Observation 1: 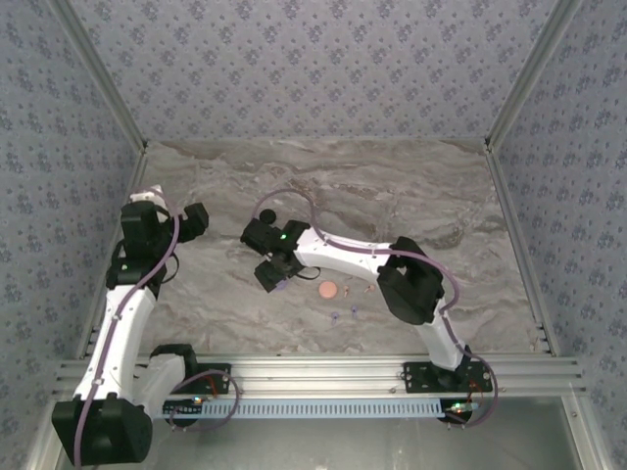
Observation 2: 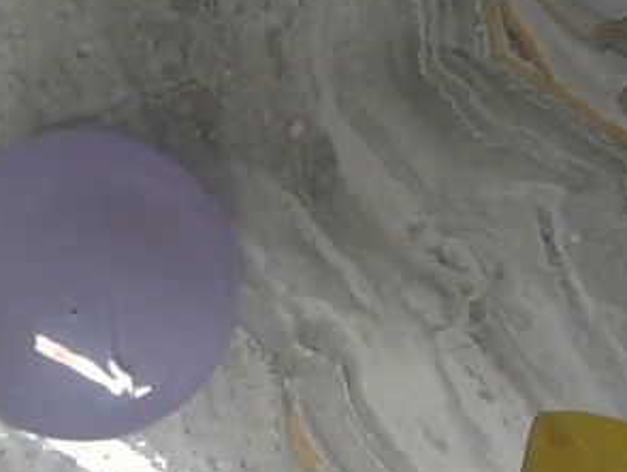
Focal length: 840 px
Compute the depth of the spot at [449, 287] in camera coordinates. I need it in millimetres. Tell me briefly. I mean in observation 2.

It's 153 millimeters away.

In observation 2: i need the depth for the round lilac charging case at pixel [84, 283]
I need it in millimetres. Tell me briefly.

That's 122 millimeters.

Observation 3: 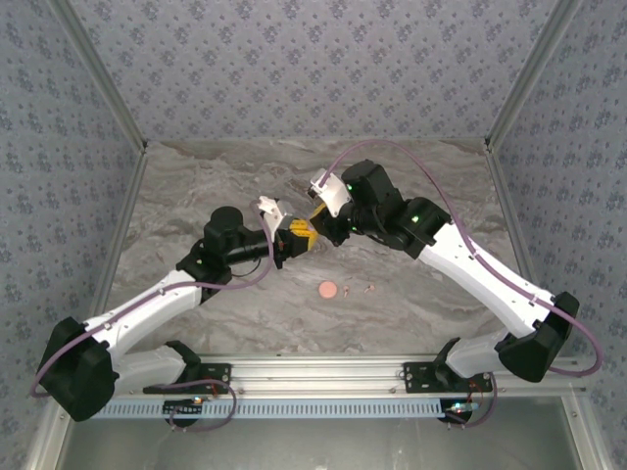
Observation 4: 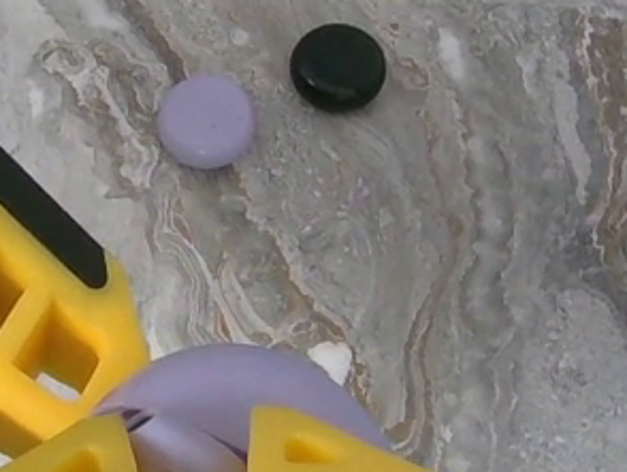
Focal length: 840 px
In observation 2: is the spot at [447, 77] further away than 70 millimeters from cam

Yes.

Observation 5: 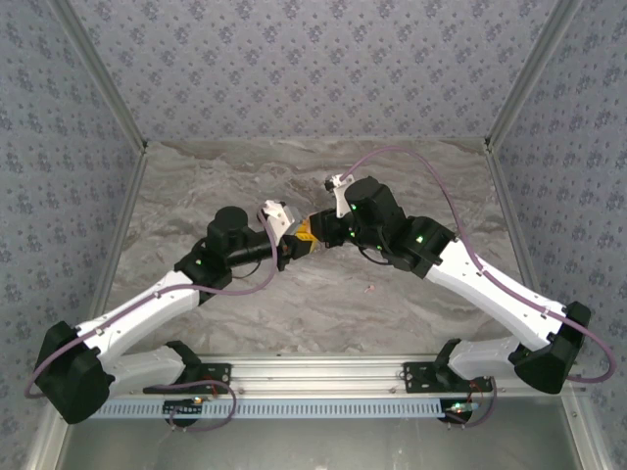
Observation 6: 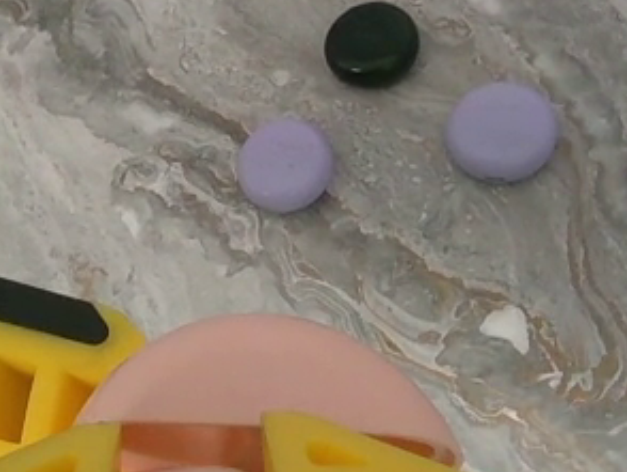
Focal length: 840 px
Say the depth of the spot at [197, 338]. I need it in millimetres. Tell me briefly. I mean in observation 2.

Looks like 132 millimeters.

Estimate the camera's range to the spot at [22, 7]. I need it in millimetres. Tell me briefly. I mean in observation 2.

Around 126 millimeters.

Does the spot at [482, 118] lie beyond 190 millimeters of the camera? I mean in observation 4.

Yes.

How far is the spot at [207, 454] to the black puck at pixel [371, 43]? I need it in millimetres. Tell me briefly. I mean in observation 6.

About 365 millimeters, straight-line.

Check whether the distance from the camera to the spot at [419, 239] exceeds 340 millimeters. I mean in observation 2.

No.

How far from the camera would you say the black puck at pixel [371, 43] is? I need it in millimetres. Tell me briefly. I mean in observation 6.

The black puck at pixel [371, 43] sits about 436 millimeters away.

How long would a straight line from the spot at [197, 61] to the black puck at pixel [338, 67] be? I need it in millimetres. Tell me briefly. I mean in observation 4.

~77 millimeters

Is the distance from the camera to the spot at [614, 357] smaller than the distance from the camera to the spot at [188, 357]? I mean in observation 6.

No.

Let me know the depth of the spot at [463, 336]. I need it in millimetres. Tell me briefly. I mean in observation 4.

406 millimeters from the camera.

